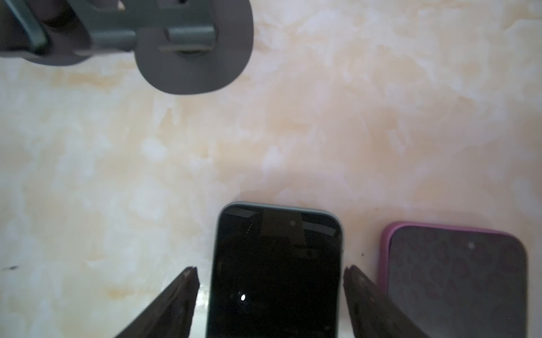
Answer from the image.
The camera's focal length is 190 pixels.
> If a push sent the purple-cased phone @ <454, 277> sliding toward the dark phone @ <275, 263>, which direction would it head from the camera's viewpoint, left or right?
left
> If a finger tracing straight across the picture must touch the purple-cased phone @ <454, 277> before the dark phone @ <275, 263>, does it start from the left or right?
right
